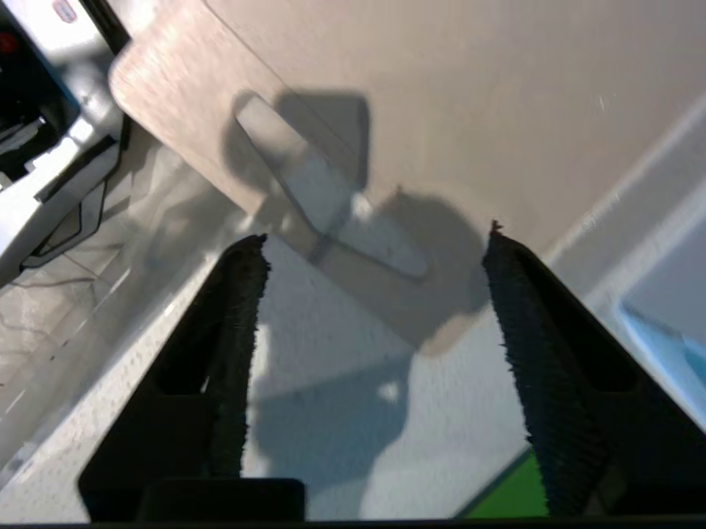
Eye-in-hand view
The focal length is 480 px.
Question: I need to know which of the point at (584, 275) and the point at (81, 90) is farther from the camera.
Answer: the point at (81, 90)

Question: Where along the depth axis is the point at (371, 87), counting from the camera?
Answer: approximately 23.8 cm

Question: Give me the direct distance from the point at (81, 90) to the point at (28, 325).
Answer: approximately 60.8 cm

Question: Quick one: the point at (79, 260) or the point at (274, 224), which is farther out from the camera?
Answer: the point at (79, 260)

Question: Of the point at (28, 325) and the point at (612, 268), which one is farther from the camera?
Answer: the point at (28, 325)

Question: The point at (612, 268) is how far from the point at (371, 87)?
Answer: approximately 17.3 cm

